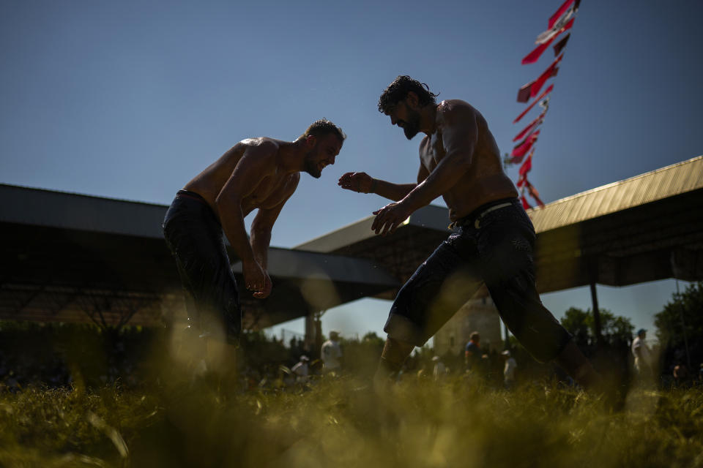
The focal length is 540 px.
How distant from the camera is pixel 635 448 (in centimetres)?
131

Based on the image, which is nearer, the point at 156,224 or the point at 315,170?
the point at 315,170

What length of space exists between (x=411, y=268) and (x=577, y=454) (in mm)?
27139

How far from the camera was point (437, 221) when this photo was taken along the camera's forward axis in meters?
21.9

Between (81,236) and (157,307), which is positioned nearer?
(81,236)

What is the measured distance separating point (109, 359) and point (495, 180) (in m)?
17.3

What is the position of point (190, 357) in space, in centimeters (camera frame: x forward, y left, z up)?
(276, 82, -63)

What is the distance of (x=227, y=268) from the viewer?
3.11 meters

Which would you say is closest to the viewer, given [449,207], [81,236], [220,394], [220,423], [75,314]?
[220,423]

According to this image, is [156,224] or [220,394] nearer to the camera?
[220,394]

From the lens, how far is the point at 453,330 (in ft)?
155

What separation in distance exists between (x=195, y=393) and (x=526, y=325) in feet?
5.53

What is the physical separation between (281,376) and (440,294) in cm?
109

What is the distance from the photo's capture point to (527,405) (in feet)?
5.49

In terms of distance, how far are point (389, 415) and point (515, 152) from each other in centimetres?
241

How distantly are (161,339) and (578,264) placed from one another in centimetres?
2518

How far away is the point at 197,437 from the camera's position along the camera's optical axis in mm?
1199

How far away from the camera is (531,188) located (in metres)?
3.29

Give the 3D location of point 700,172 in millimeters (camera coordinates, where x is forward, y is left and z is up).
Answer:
(14383, -9217, 1634)

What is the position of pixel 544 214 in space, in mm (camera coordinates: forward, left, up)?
(19328, -6849, 689)

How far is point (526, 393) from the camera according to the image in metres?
2.01

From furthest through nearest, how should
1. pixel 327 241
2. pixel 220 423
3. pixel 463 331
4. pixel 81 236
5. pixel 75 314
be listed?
1. pixel 463 331
2. pixel 75 314
3. pixel 327 241
4. pixel 81 236
5. pixel 220 423

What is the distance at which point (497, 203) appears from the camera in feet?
9.36
